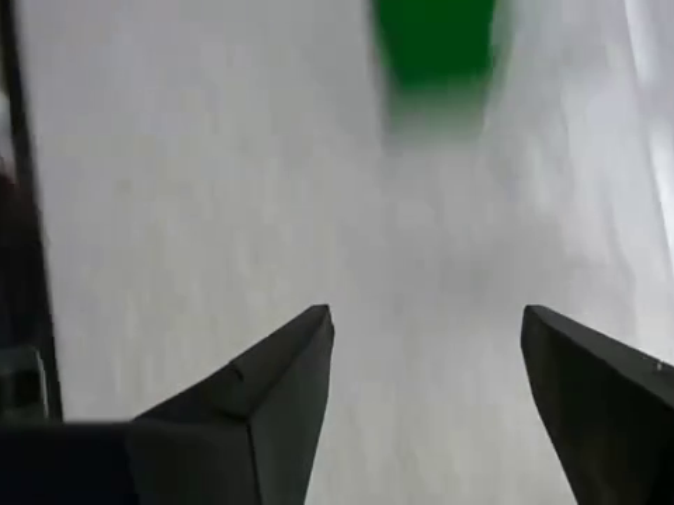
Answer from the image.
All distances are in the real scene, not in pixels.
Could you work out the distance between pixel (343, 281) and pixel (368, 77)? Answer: 11.3 cm
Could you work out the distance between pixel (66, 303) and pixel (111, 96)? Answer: 14.9 cm
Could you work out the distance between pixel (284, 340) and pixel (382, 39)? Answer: 20.7 cm
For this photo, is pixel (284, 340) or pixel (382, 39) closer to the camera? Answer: pixel (284, 340)
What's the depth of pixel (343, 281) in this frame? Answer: 25.6 cm
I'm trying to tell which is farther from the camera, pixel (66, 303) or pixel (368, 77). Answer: pixel (66, 303)
